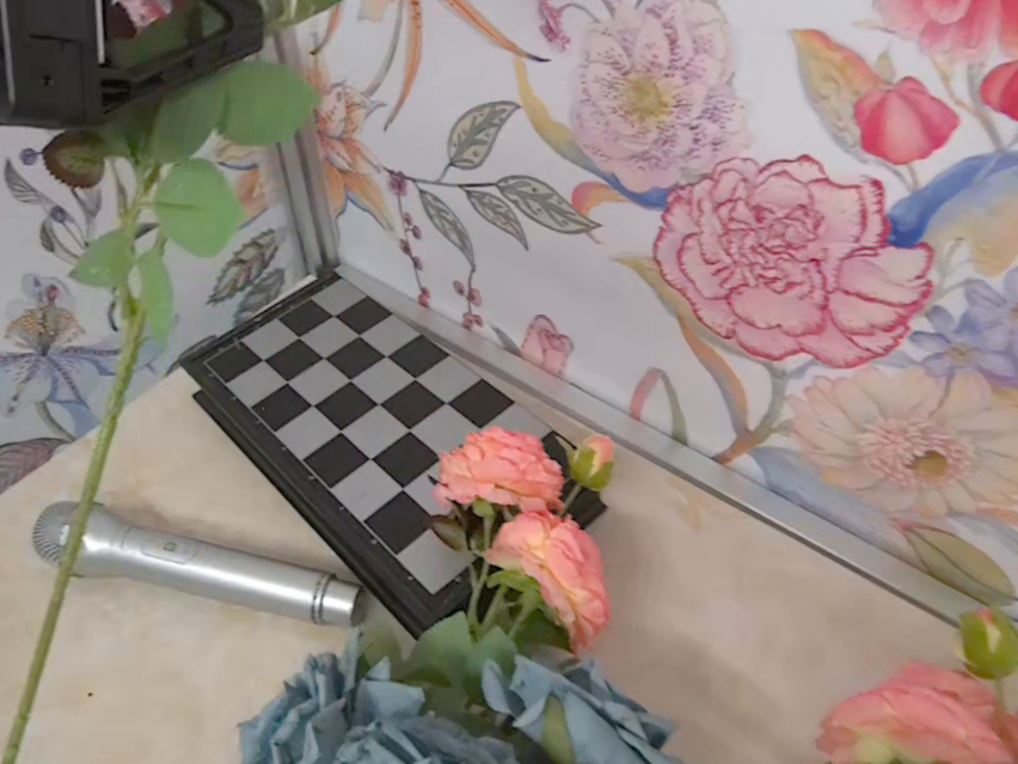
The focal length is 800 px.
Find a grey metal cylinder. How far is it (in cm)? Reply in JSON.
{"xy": [127, 550], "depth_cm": 53.2}
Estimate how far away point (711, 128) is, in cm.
45.9
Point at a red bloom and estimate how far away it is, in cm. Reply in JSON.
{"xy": [908, 122], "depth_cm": 38.5}
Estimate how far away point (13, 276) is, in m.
0.62
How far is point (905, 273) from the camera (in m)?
0.42
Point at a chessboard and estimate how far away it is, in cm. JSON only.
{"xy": [326, 386], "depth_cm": 62.2}
